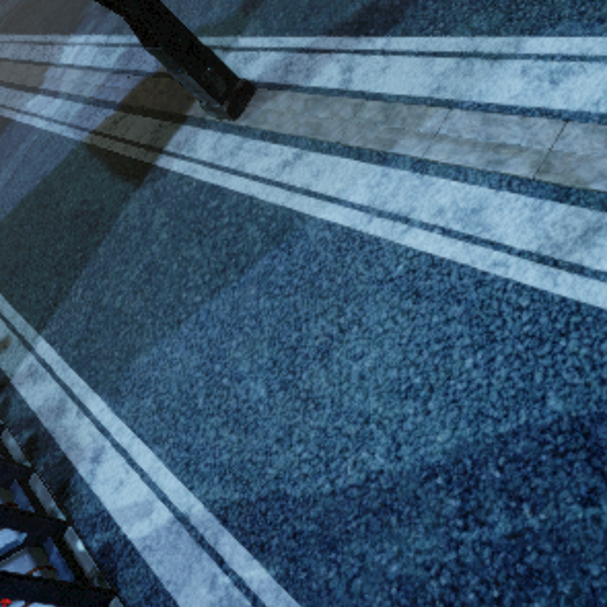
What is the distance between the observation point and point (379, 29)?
24.7 ft

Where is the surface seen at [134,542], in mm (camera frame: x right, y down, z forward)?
(-1499, 2187, 6120)

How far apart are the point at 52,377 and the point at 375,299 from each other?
488cm

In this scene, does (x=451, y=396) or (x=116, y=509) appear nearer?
(x=451, y=396)

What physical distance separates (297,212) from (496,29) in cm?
261

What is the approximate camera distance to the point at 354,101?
7.12 metres

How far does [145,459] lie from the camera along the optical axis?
21.6ft

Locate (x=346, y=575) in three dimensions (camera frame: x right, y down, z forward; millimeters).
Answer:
(319, 1898, 4495)

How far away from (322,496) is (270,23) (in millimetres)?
6922

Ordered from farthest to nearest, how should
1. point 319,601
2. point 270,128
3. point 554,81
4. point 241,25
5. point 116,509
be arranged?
point 241,25, point 270,128, point 116,509, point 554,81, point 319,601

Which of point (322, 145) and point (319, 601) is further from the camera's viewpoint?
point (322, 145)

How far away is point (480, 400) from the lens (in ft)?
14.6

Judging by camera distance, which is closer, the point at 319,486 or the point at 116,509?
the point at 319,486

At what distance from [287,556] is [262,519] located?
43 cm

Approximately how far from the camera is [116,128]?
1117 cm

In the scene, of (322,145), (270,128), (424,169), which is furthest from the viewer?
(270,128)

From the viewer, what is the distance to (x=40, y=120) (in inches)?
549

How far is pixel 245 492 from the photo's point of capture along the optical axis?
5497 mm

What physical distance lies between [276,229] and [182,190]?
2251 mm

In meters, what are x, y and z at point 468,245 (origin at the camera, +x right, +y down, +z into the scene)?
(1.34, -0.46, 5.18)

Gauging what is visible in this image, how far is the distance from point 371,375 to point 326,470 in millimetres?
818

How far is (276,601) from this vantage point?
4776mm

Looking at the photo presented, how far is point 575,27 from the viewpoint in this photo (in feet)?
18.2
